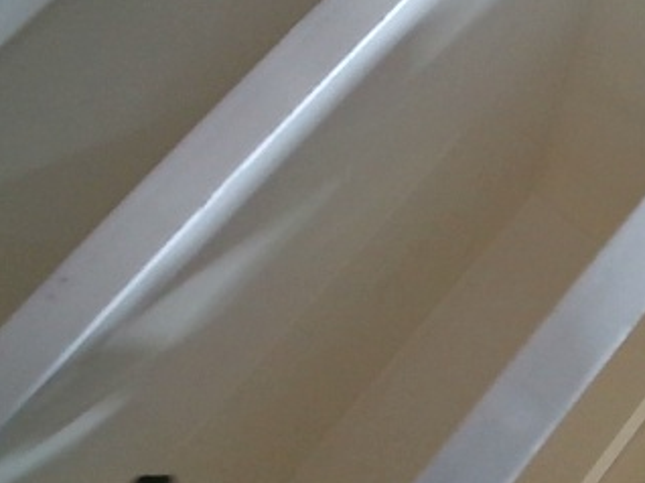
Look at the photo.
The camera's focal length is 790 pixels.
Query: Tell me the distance between the white drawer lip at (619,289) and point (240,63). Roughly is fine. Say it as you would aloud.
Result: One hundred thirty-nine millimetres
Query: For this image, determine the depth of the white drawer lip at (619,289). Roughly is fine. Say it as you would aloud.
Result: One hundred thirty millimetres
Query: Q: distance between point (471,358) and point (114,370)? Roughly is fine. Say it as you would aloud.
Result: Three hundred fifteen millimetres
Query: Point (43,175) or point (544,378): which one is farther away from the camera?
Result: Point (43,175)
Query: Point (471,358) vs point (114,370): how much deeper into the scene is the first? Roughly is fine. Say it as you would aloud.
Result: Two hundred eighty-seven millimetres
Query: From the camera's viewpoint, is point (240,63) closer in than point (140,222)? (Y/N)
Result: N
